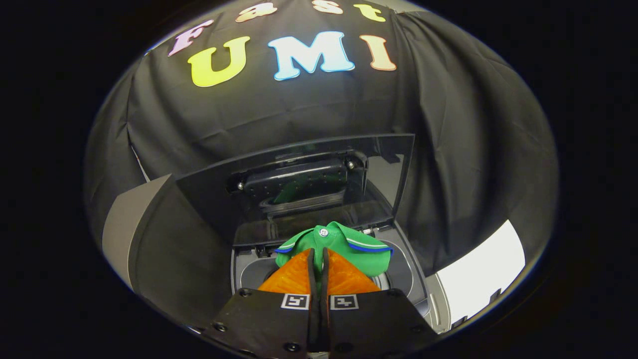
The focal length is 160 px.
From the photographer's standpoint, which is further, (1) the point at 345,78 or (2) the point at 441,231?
(2) the point at 441,231

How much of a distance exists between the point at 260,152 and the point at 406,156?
0.677 ft

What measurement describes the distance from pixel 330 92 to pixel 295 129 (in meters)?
0.26

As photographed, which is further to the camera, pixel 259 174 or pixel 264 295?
pixel 259 174

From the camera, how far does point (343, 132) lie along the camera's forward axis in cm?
75.1

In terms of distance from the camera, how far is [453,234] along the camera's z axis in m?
0.62

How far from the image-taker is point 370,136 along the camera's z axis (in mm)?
191

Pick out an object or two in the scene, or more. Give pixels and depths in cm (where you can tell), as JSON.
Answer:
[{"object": "grey panel", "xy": [124, 219]}, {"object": "washing machine", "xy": [248, 271], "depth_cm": 27.6}, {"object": "small green shirt", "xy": [343, 246]}, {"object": "black cloth wall", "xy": [473, 149]}]

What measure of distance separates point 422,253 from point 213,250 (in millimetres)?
1150

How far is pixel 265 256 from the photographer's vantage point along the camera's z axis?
0.32 metres

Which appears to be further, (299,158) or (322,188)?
(322,188)

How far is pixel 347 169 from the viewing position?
213 millimetres

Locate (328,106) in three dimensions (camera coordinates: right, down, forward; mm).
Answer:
(23, -392, 656)

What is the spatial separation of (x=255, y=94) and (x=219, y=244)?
0.66m

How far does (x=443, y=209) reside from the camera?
26.96 inches

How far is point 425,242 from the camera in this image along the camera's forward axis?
2.686ft

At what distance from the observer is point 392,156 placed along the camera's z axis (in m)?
0.22

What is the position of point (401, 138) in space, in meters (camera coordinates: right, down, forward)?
(0.109, -0.069, 0.198)
